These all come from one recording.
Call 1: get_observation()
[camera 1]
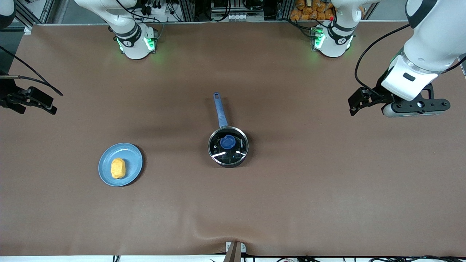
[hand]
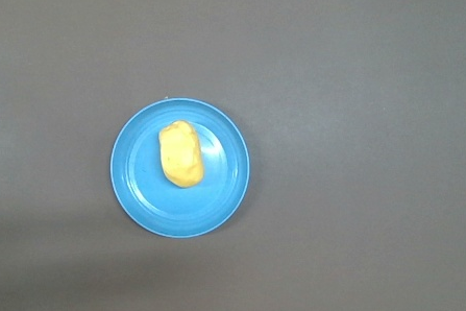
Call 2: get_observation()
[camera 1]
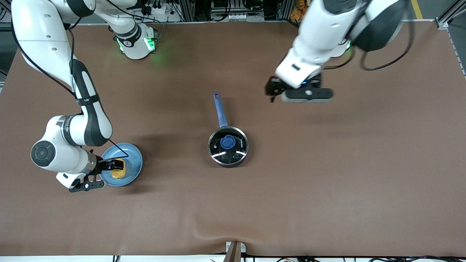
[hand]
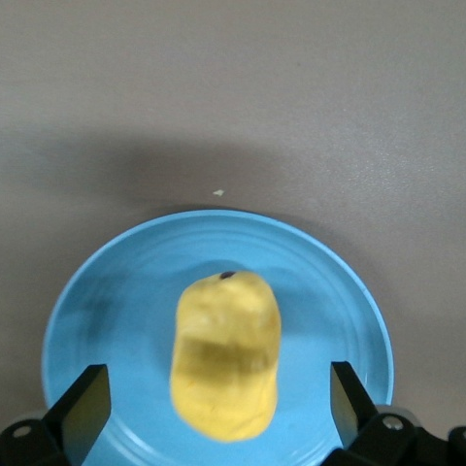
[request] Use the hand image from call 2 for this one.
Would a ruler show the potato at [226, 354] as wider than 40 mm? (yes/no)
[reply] Yes.
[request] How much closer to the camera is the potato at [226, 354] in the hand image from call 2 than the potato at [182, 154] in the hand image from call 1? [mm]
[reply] 360 mm.
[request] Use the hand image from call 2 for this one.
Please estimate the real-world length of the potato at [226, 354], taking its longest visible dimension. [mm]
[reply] 89 mm.
